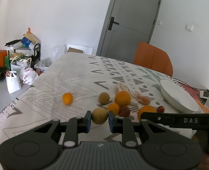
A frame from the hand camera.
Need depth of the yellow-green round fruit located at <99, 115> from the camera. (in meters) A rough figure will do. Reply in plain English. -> The yellow-green round fruit located at <99, 115> has a depth from the camera of 0.13 m.
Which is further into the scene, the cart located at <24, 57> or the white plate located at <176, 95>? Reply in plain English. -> Of the pair the cart located at <24, 57> and the white plate located at <176, 95>, the one farther out is the cart.
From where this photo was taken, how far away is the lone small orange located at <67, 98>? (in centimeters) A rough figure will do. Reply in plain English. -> The depth of the lone small orange located at <67, 98> is 20 cm.
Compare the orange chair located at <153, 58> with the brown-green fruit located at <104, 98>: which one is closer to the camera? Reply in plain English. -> Between the orange chair located at <153, 58> and the brown-green fruit located at <104, 98>, the one more in the foreground is the brown-green fruit.
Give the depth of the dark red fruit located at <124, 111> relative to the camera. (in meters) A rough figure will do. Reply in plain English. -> The distance between the lens and the dark red fruit located at <124, 111> is 0.21 m.
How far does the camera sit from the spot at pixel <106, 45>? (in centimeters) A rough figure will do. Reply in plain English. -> In camera coordinates, the spot at pixel <106, 45> has a depth of 168 cm.
